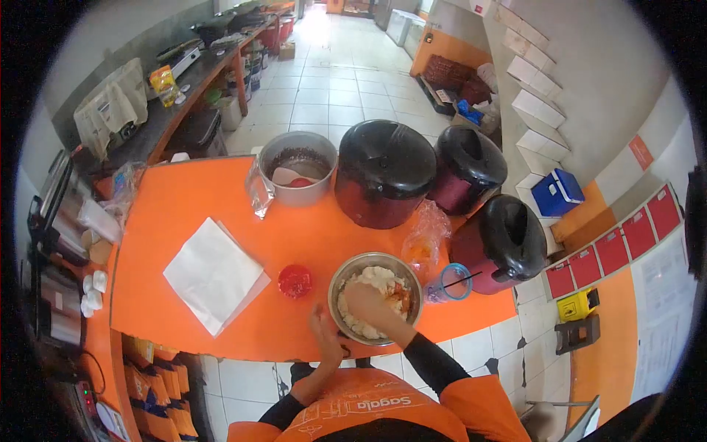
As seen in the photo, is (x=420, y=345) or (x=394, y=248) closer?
(x=420, y=345)

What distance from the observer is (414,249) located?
0.672 m

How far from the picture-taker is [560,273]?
5.462 feet

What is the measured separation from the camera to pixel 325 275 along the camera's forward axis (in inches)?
28.88

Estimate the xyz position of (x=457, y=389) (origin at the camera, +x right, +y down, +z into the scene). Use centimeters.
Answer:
(16.1, 27.0, 26.4)

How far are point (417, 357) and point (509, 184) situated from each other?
6.776 ft

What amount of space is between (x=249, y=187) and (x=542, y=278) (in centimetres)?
259.4

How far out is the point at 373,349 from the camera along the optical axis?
0.676 m

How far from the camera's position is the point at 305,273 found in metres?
0.574

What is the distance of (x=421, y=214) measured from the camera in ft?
2.329

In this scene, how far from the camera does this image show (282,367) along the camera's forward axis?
1088 mm

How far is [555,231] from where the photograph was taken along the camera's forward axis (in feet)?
5.703

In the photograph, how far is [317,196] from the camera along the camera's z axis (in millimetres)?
707

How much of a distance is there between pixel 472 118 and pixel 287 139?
9.458 ft

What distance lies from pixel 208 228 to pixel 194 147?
44.12 inches

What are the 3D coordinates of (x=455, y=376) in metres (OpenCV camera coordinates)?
(0.186, 0.297, 0.329)

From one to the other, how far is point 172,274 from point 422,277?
0.763m

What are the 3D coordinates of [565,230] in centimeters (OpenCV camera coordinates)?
(214.5, 8.4, 158.9)

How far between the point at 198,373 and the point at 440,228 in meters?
1.463
